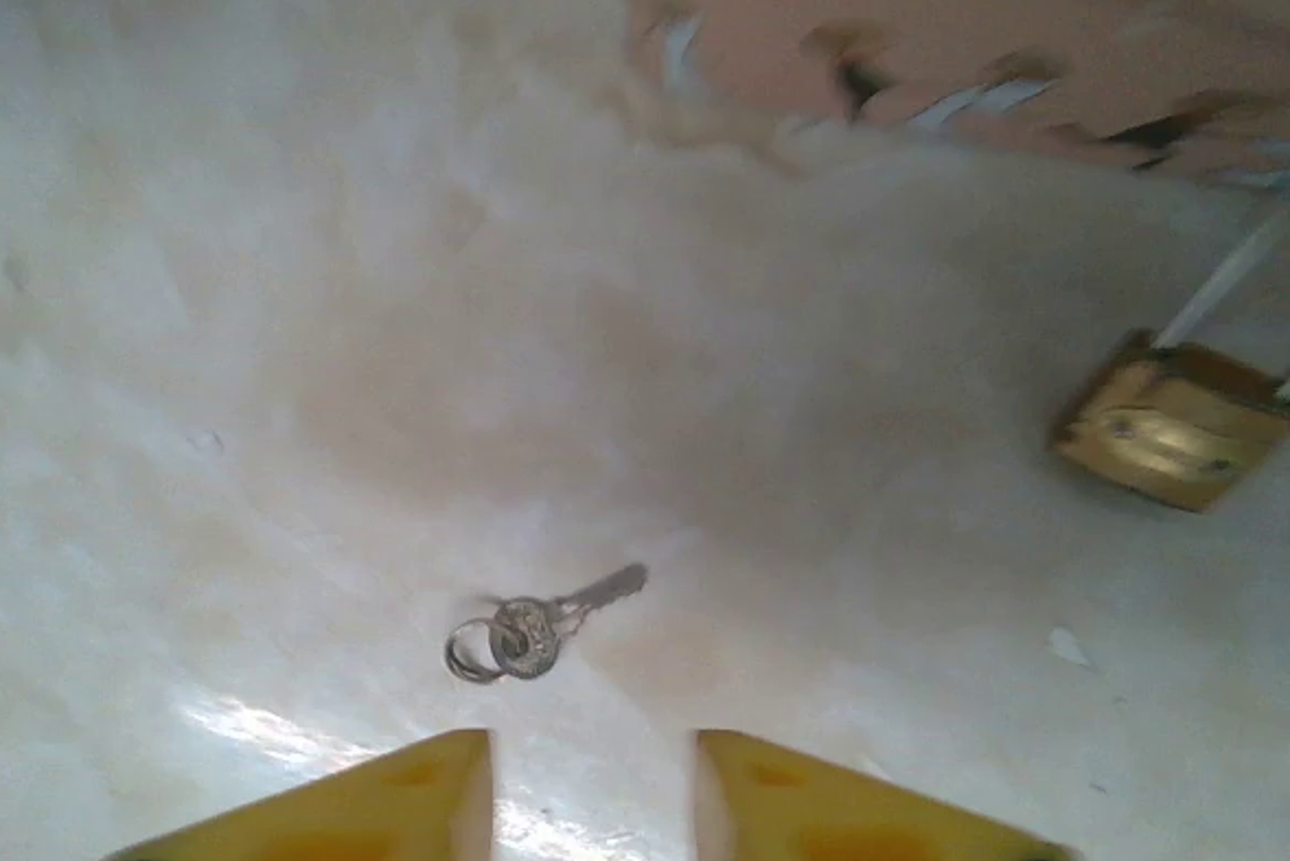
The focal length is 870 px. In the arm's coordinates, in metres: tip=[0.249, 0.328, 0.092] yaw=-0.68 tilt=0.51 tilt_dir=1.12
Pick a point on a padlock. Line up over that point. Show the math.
Padlock: at (1175, 421)
Going straight down, the gripper lands at: (641, 639)
Gap right in the image ≈ 0.093 m
Gap up in the image ≈ 0.041 m
Image right, in the arm's axes = (cos(yaw), sin(yaw)) = (cos(-0.68), sin(-0.68)) = (0.778, -0.629)
Image up, in the arm's axes = (-sin(yaw), cos(yaw)) = (0.629, 0.778)
Move = gap right × image right + gap up × image up = 0.093 × (0.778, -0.629) + 0.041 × (0.629, 0.778) = (0.098, -0.027) m
Goal = tip + move = (0.249, 0.328) + (0.098, -0.027) = (0.347, 0.301) m
Distance to move = √(0.098² + (-0.027)²) = 0.102 m
Lined up to begin with (within 0.02 m)? 0.102 ≥ 0.02, so no
